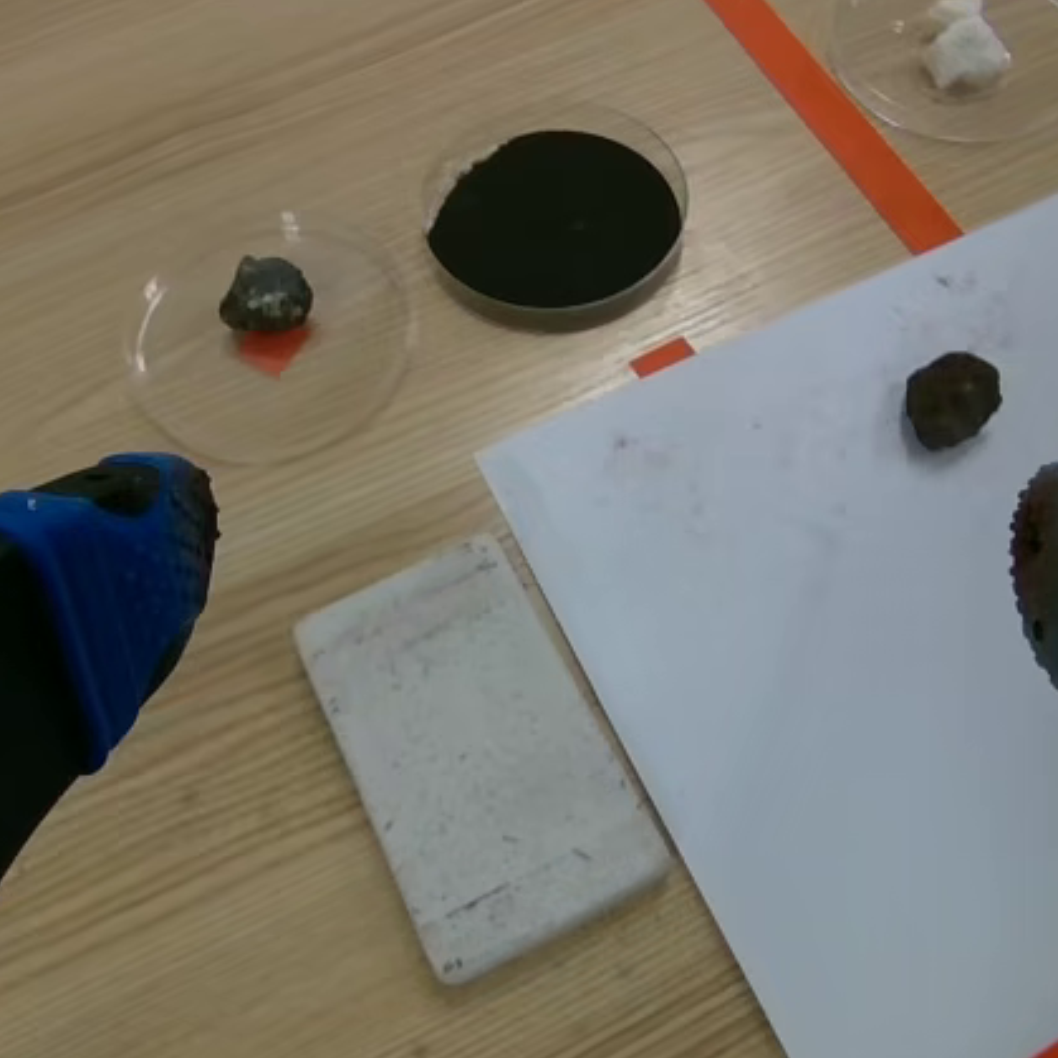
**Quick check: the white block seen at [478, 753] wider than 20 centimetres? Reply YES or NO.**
NO.

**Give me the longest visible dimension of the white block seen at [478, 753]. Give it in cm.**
10.1 centimetres.

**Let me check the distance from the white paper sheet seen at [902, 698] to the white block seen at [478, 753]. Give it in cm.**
11.3 centimetres.

